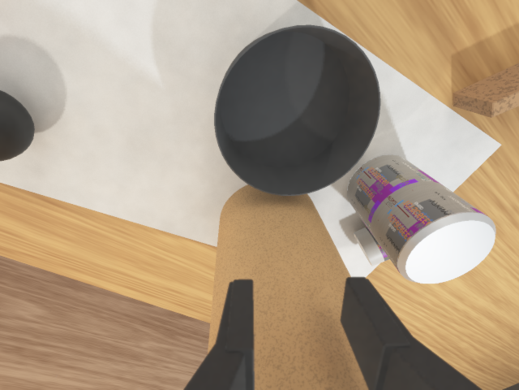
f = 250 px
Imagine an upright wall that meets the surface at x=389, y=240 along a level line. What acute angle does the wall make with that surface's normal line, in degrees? 90 degrees
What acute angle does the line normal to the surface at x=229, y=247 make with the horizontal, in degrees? 1 degree
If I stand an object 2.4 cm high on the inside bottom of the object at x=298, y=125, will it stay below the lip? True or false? True
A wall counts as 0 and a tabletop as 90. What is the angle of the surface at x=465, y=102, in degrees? 0 degrees
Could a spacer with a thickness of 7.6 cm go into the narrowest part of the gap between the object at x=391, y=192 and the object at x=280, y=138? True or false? False
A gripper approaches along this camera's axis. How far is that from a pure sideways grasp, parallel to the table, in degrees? 57 degrees
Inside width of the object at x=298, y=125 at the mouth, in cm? 11.7 cm
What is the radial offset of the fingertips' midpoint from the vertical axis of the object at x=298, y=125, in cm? 4.8 cm
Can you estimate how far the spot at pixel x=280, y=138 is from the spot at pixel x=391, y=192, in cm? 10.9 cm
